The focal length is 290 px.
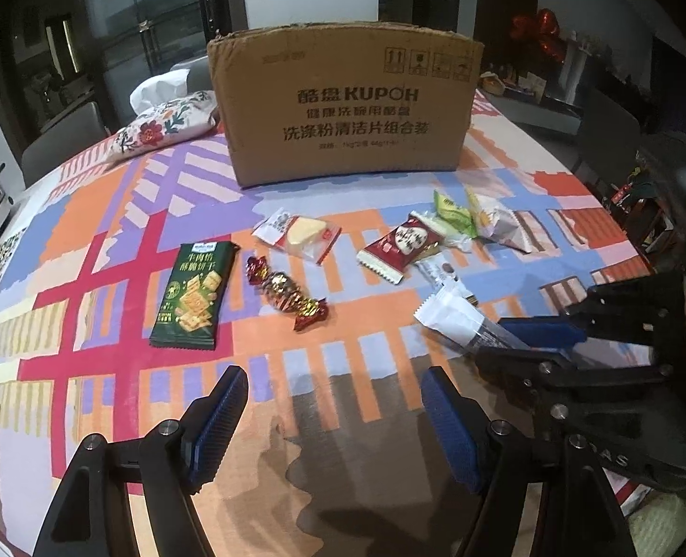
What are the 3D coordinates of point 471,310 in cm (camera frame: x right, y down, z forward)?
(7.3, 1.8, 15.4)

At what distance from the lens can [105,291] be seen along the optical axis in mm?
197

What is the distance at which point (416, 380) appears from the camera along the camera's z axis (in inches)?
6.27

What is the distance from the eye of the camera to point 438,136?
0.820 feet

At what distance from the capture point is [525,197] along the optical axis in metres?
0.269

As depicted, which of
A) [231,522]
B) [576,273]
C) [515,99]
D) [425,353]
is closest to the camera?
[231,522]

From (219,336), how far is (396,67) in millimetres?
246

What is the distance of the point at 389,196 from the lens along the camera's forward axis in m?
0.260

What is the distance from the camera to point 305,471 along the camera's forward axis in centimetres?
12.8

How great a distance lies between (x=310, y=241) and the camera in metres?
0.212

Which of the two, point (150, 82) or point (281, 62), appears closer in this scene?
point (281, 62)

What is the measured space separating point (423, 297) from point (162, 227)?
9.71 inches

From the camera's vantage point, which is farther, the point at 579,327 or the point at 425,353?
the point at 425,353

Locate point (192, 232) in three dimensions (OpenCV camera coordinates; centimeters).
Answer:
(-13.5, -4.3, 23.5)

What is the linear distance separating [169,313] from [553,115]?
3.034 meters

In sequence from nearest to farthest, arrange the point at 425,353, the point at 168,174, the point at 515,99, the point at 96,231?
the point at 425,353 → the point at 96,231 → the point at 168,174 → the point at 515,99

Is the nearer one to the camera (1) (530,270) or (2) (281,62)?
(2) (281,62)

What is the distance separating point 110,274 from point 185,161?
0.620 feet

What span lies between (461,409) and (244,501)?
125 mm

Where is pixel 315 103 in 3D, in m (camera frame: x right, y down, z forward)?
(-0.022, -0.146, 0.209)

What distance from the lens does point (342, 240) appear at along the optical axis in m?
0.225

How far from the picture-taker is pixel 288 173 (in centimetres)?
26.2
